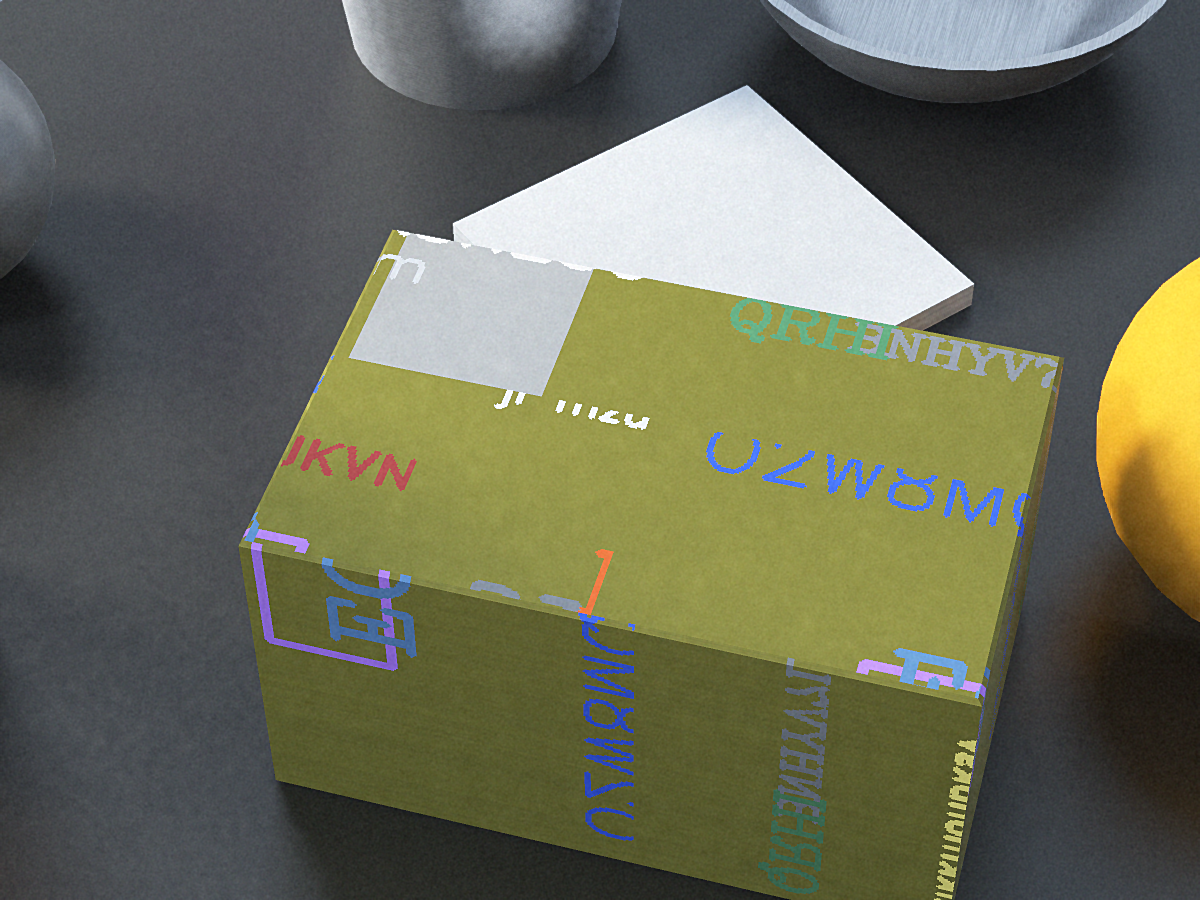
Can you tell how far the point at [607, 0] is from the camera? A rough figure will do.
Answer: 61 cm
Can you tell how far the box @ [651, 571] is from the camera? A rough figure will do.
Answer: 44 cm
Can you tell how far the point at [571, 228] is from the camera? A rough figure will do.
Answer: 58 cm
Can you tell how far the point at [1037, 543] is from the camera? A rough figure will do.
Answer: 53 cm
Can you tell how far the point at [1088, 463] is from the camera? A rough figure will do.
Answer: 55 cm
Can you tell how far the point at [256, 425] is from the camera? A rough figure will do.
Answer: 55 cm
